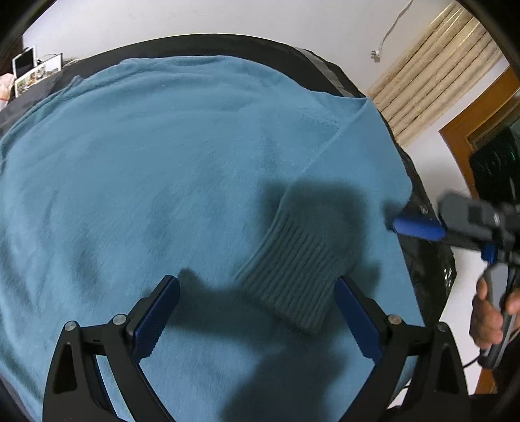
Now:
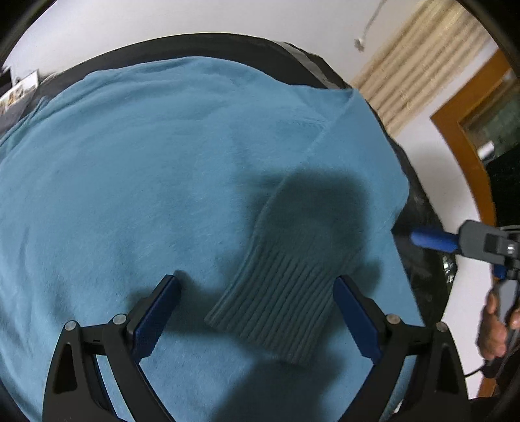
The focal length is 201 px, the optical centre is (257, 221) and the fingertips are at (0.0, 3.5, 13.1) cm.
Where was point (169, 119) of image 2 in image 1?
[202, 109]
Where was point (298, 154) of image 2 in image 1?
[316, 150]
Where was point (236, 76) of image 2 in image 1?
[263, 77]
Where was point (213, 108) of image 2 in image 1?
[244, 103]
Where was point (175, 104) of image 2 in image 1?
[212, 97]
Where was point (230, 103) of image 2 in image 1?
[259, 100]
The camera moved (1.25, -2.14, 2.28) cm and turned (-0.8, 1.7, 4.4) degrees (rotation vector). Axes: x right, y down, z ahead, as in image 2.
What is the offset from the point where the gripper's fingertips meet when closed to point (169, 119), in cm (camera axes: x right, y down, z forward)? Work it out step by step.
In image 1: (202, 109)
Lens distortion: too large to triangulate
Depth by eye ≈ 14.6 cm
Right of the camera ≈ -7.7 cm
Down from the camera ≈ -8.9 cm
From the fingertips = (right, down, depth) − fingertips = (-7.7, -8.9, 14.6) − (0.0, 3.5, 13.1) = (-7.7, -12.4, 1.5) cm
Would the fingertips close on that exact spot? no
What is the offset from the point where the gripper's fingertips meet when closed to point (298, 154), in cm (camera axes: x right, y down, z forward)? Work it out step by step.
In image 1: (316, 150)
Lens distortion: too large to triangulate
Depth by eye ≈ 16.2 cm
Right of the camera ≈ 3.5 cm
Down from the camera ≈ -5.7 cm
From the fingertips = (right, down, depth) − fingertips = (3.5, -5.7, 16.2) − (0.0, 3.5, 13.1) = (3.5, -9.2, 3.1) cm
Would the fingertips close on that exact spot? no
